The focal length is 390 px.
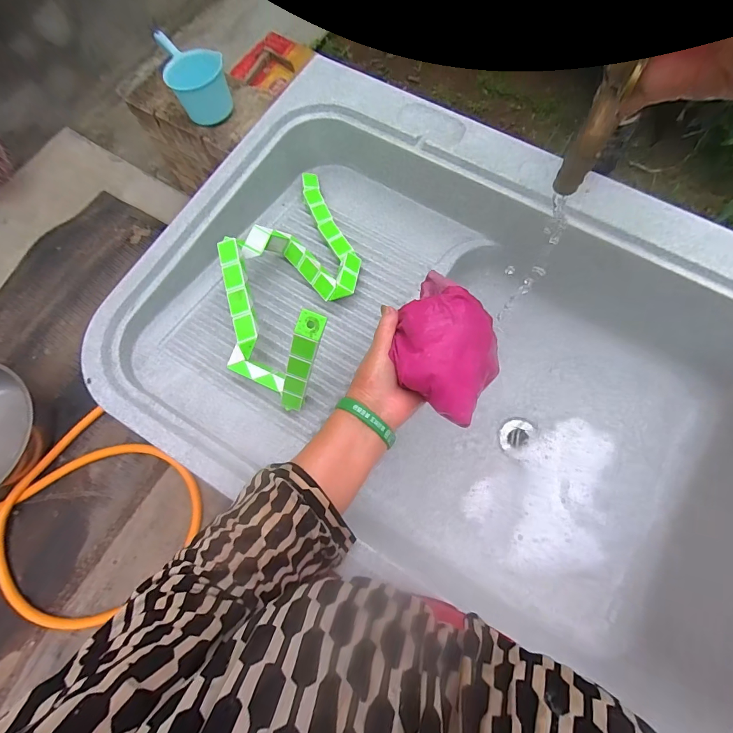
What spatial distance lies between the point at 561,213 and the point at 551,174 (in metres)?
0.053

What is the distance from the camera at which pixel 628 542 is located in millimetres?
528

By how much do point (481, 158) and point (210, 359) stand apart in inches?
17.01

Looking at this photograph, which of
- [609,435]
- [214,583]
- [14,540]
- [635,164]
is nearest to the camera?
[214,583]

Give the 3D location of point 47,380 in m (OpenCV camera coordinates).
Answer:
(-0.968, 0.042, 1.170)

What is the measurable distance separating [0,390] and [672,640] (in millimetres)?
1542

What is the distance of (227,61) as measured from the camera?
1.996 metres

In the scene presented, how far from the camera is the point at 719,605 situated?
41.2cm

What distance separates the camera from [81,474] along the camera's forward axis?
1.072 m

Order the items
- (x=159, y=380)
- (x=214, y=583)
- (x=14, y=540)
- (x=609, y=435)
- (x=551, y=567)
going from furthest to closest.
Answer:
1. (x=14, y=540)
2. (x=609, y=435)
3. (x=551, y=567)
4. (x=159, y=380)
5. (x=214, y=583)

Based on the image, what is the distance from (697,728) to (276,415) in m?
0.502

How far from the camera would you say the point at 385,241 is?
1.866 feet

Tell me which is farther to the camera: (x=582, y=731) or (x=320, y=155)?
(x=320, y=155)

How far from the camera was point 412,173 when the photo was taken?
550mm

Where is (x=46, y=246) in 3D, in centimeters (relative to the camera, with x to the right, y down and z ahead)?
(-108.5, -40.7, 130.6)

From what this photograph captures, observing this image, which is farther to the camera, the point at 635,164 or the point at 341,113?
the point at 635,164

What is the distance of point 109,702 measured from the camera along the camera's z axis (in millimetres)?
169

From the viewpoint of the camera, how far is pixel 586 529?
0.545 metres

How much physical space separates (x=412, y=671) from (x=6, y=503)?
1.295 metres

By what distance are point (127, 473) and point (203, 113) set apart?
3.321 ft

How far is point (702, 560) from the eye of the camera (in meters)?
0.456

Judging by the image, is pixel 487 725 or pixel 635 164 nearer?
pixel 487 725

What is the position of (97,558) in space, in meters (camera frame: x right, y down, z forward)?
(-0.707, 0.505, 1.013)
